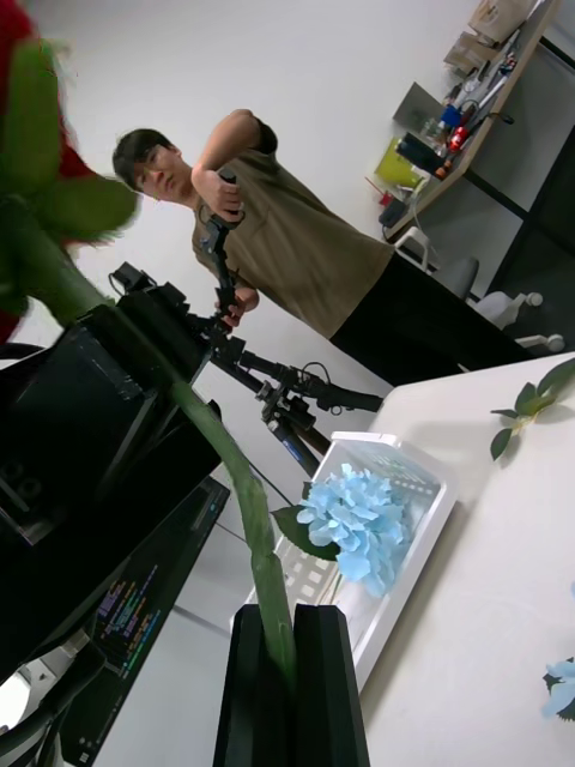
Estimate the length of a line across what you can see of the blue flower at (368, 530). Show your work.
Physical size ~ 14.3 cm
Edge pixels: (323, 482), (399, 564)
Size in the image = sqrt((399 - 323)**2 + (564 - 482)**2) = 112 px
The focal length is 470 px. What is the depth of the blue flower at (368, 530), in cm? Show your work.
Distance = focal length * physical size / size in the image = 470 * 14.3 / 112 = 60.0 cm
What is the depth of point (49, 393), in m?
0.098
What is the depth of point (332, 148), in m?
2.426
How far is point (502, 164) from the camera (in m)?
2.657
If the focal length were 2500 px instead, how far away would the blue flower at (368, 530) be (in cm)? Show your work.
Distance = focal length * physical size / size in the image = 2500 * 14.3 / 112 = 319.2 cm
